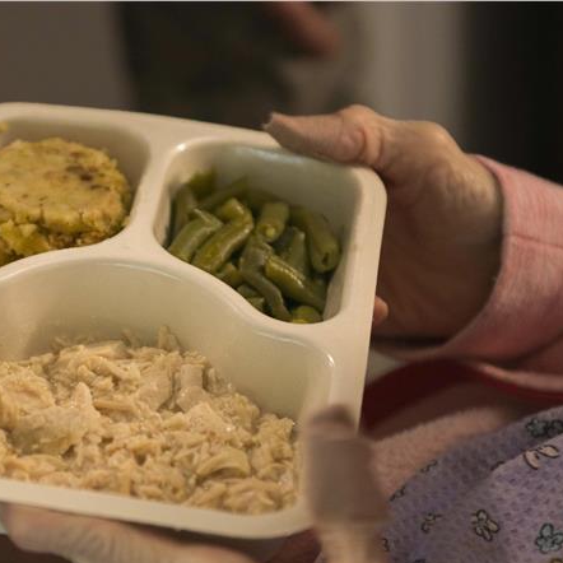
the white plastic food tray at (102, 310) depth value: 62.2 cm
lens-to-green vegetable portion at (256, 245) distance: 63.2 cm
